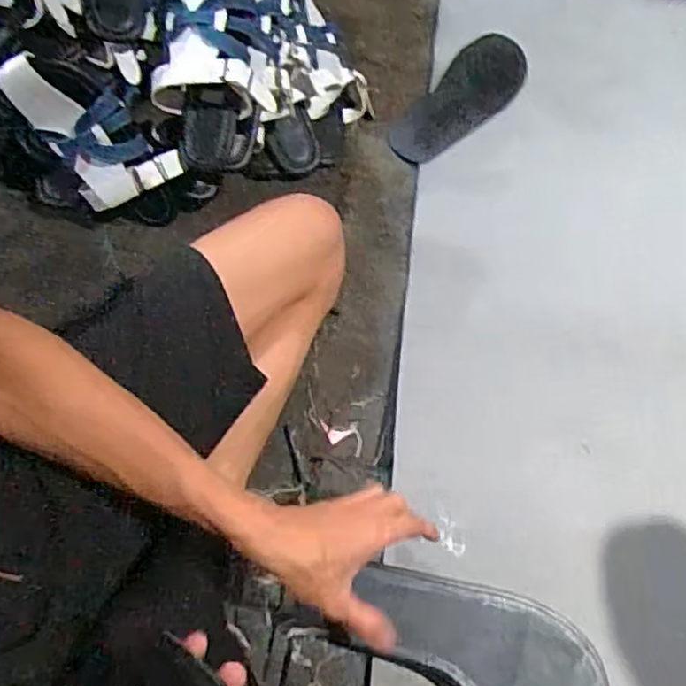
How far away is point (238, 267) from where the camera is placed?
0.632m

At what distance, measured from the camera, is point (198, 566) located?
2.077 feet

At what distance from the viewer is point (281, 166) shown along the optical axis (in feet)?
2.572

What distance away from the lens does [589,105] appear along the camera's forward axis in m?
0.922

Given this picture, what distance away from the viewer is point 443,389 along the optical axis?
29.65 inches

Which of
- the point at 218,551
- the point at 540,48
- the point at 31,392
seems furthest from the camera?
the point at 540,48

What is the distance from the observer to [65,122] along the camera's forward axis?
0.628m

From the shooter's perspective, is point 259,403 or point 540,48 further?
point 540,48

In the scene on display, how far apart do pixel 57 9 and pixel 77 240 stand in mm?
253

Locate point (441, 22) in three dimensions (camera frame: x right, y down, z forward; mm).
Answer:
(142, -463, 939)

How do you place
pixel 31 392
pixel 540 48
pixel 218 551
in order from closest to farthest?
pixel 31 392
pixel 218 551
pixel 540 48

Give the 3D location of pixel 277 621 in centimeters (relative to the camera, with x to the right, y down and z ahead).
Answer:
(-6.4, 27.2, 62.4)

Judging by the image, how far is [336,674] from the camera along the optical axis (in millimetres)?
607

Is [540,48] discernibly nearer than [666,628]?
No

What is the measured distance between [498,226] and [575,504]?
0.376 meters

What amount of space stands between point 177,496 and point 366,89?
22.95 inches

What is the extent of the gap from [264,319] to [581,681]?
1.466ft

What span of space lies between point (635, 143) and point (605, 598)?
0.617 m

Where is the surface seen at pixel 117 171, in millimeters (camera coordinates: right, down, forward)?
(-232, -177, 666)

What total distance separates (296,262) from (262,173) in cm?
17.5

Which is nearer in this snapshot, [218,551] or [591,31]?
[218,551]

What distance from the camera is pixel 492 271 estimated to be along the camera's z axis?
0.853 meters

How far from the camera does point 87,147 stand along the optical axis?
2.120ft
